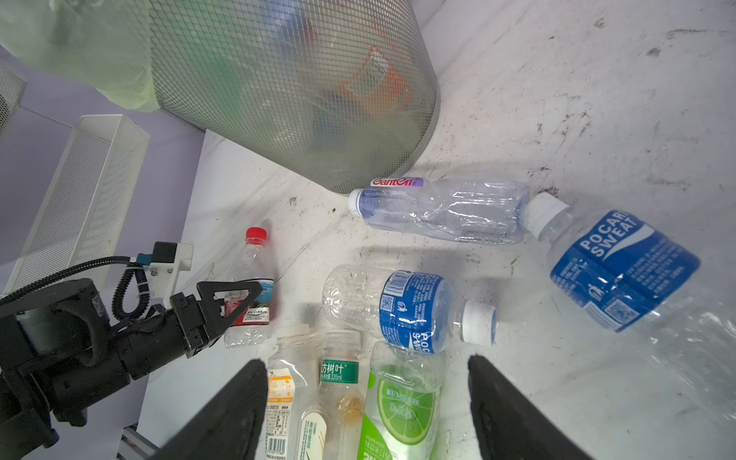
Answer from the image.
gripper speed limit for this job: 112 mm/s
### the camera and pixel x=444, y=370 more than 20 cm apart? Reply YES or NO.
YES

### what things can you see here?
there are several plastic bottles, a mesh bin with a greenish bag, a white perforated basket and a black robot arm.

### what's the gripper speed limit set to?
the gripper speed limit is 112 mm/s.

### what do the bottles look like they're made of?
clear plastic

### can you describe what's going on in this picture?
a robot arm with a black gripper is reaching toward plastic bottles scattered on a scuffed white surface, next to a mesh bin with a greenish bag.

